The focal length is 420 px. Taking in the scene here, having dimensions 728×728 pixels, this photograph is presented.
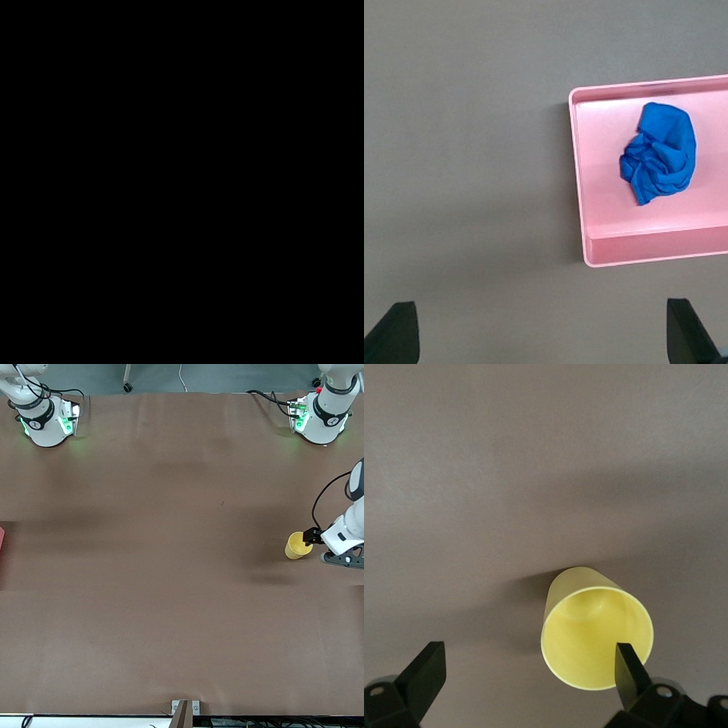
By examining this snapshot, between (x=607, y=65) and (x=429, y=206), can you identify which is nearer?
(x=607, y=65)

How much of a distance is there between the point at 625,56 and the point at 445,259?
422 millimetres

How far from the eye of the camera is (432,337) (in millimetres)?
701

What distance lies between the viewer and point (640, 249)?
1.991 feet

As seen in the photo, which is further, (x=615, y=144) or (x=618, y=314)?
(x=618, y=314)

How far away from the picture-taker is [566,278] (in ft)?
2.218

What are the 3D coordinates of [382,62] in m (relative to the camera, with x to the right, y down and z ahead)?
(-0.248, -0.181, 0.640)

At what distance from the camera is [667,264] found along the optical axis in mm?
665

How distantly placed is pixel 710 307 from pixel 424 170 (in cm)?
50.1

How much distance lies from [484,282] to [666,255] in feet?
0.947

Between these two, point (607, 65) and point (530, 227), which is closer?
point (607, 65)

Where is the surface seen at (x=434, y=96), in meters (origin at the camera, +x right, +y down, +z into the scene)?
(-0.169, -0.131, 0.644)

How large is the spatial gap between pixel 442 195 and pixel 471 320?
207 millimetres

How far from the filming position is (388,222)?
0.676 m

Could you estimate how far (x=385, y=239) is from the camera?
681 mm

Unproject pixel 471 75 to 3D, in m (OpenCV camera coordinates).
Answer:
(-0.112, -0.161, 0.636)

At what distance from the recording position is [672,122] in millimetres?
606

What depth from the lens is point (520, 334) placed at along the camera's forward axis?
0.693 meters

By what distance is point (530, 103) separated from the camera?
25.12 inches

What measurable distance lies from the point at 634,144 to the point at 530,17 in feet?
0.810

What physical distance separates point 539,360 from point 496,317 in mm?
99
